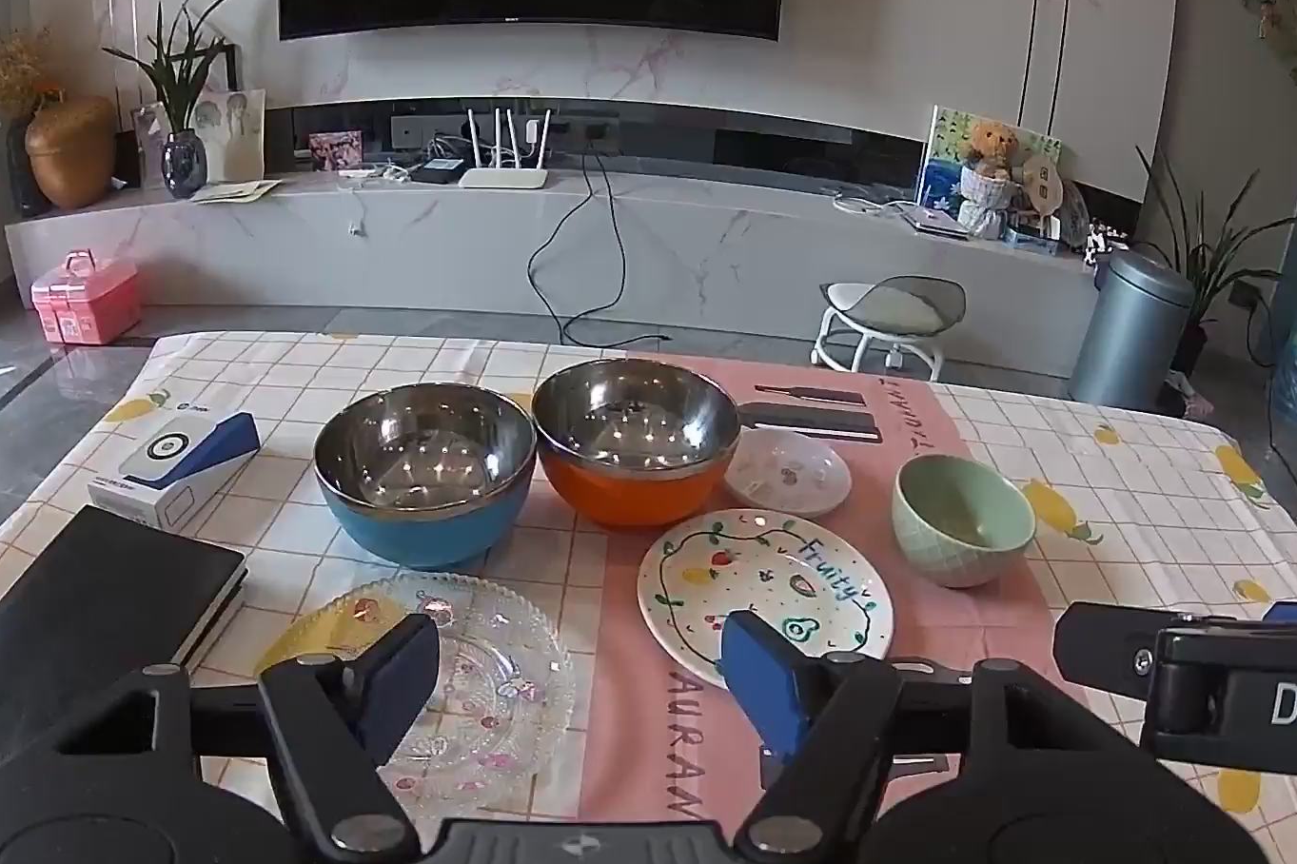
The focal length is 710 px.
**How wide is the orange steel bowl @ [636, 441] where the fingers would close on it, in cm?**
11.4 cm

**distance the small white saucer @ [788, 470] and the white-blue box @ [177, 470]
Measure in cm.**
41.2 cm

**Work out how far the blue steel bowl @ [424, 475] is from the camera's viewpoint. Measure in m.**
0.403 m

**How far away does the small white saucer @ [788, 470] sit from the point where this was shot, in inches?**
18.9 in

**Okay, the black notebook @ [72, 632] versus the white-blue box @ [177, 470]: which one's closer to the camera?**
the black notebook

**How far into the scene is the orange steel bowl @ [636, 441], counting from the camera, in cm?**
43.6 cm

